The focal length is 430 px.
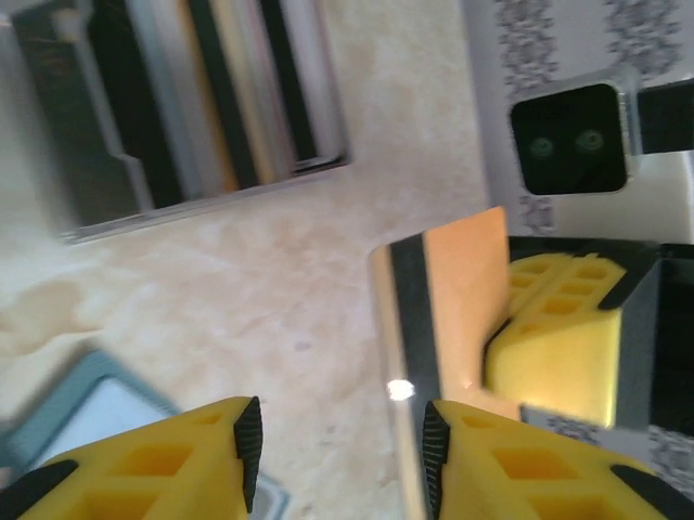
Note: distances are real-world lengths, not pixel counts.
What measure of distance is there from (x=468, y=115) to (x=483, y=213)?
0.54m

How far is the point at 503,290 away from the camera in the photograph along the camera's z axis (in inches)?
4.98

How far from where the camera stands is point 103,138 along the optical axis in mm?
171

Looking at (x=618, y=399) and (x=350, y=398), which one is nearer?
(x=618, y=399)

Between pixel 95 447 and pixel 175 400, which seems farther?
pixel 175 400

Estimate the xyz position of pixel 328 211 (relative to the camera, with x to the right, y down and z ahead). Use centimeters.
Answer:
(-0.9, -4.0, 33.1)

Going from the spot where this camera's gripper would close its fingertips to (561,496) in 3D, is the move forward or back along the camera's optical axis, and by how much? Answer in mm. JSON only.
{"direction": "back", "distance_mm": 36}

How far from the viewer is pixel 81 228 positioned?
178mm

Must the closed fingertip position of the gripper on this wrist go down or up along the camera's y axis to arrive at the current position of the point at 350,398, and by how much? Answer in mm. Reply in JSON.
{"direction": "down", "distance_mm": 72}

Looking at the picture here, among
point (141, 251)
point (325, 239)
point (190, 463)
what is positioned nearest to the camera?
point (190, 463)

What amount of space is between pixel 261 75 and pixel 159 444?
16.7 cm

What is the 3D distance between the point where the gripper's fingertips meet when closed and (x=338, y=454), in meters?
0.25

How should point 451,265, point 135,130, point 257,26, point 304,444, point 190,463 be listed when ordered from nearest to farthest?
point 190,463, point 451,265, point 135,130, point 257,26, point 304,444

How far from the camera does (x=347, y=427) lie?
13.09 inches

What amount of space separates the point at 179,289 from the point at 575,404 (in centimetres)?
18.8

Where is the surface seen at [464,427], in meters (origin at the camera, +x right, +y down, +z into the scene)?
(0.022, 0.029, 0.076)

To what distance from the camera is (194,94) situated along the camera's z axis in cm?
17.5

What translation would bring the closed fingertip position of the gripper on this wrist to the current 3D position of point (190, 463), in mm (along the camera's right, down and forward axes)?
(-23, -4, -30)

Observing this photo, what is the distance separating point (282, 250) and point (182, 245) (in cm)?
7.6

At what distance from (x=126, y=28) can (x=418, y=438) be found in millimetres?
178

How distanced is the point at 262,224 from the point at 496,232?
183mm

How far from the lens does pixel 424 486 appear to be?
108mm

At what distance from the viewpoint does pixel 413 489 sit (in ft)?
0.36

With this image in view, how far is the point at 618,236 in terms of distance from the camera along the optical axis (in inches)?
6.94

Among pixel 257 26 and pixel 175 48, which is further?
pixel 257 26

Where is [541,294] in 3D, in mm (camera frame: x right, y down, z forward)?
(64, 10, 136)

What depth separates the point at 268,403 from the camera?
10.64 inches
